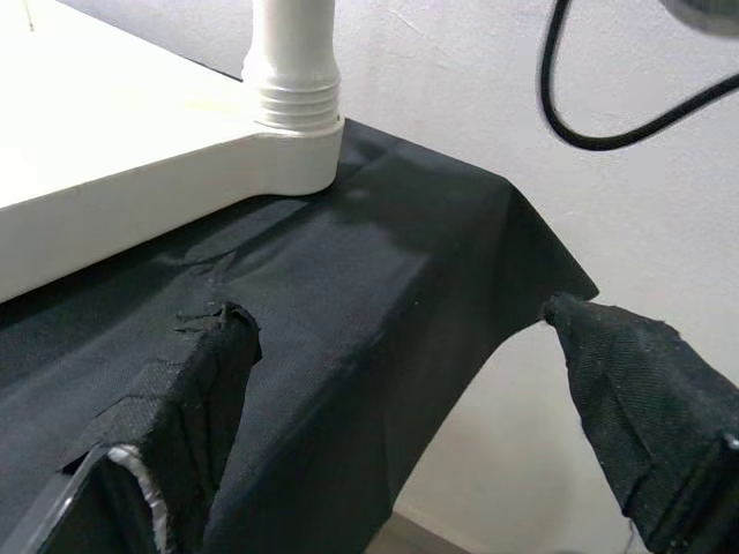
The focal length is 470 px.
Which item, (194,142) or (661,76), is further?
(661,76)

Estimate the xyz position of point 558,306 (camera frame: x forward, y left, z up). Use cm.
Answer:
(10.1, -4.0, -0.7)

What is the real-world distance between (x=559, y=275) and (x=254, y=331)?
300 mm

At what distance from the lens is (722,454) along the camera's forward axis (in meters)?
0.064

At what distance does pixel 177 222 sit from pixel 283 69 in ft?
0.314

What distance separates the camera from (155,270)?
0.208 m

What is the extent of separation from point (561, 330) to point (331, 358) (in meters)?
0.105

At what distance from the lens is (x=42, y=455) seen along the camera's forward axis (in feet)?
0.444

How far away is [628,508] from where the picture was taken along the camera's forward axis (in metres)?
0.072

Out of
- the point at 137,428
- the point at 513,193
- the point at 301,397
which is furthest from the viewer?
the point at 513,193

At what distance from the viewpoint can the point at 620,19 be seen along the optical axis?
0.340 metres

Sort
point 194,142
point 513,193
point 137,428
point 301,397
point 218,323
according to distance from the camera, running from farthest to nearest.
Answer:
point 513,193 > point 194,142 > point 301,397 > point 218,323 > point 137,428

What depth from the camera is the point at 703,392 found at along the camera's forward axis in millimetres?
66

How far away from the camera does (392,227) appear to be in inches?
10.33

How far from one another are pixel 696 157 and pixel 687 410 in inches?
14.94

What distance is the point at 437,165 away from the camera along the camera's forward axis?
329 mm

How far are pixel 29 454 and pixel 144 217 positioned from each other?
0.112 metres

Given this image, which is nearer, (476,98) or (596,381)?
(596,381)

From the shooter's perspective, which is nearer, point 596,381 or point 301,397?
point 596,381

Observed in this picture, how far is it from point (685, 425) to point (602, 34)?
37.1cm

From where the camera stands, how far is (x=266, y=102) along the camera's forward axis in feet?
0.823

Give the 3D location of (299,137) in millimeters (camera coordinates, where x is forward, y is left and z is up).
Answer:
(257, 40, 75)

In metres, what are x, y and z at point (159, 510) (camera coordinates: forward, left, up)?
(0.065, 0.029, -0.033)
